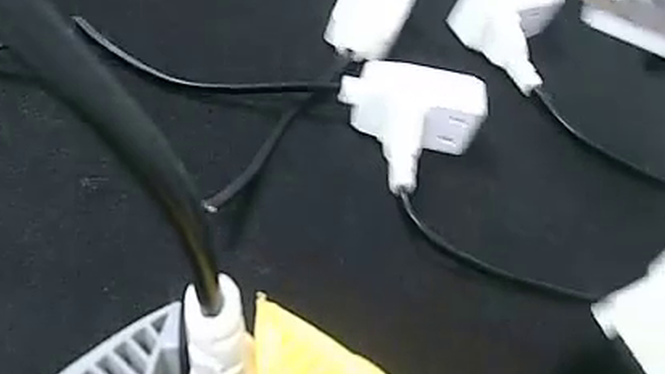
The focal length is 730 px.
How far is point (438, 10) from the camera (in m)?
0.383
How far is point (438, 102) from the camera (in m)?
0.295
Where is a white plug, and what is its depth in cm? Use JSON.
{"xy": [414, 107], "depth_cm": 29.4}
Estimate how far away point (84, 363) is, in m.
0.107
